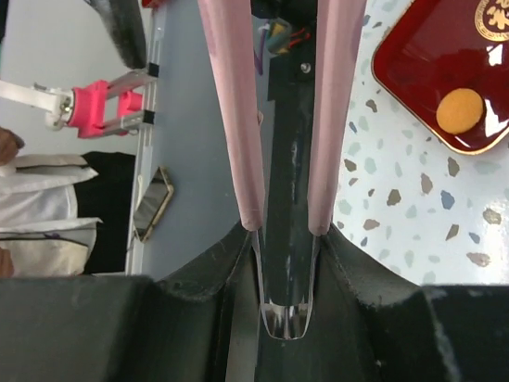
Q: Before I do anything, I need to know how wide the orange cookie at (461,108) is. I need it in cm. Format: JSON
A: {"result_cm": 4.3}
Q: i need the depth for the red tray at (454,41)
I need it in cm. Format: JSON
A: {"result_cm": 35.8}
